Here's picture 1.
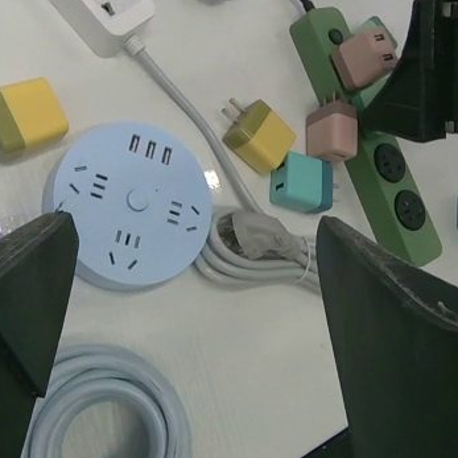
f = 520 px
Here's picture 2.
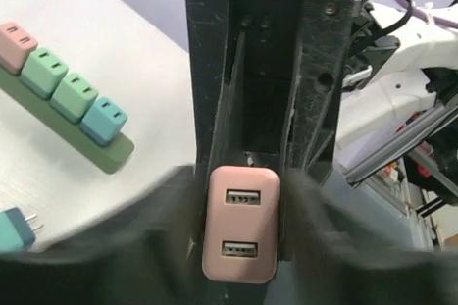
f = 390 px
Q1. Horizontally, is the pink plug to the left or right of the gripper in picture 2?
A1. left

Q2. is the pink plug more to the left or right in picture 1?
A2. right

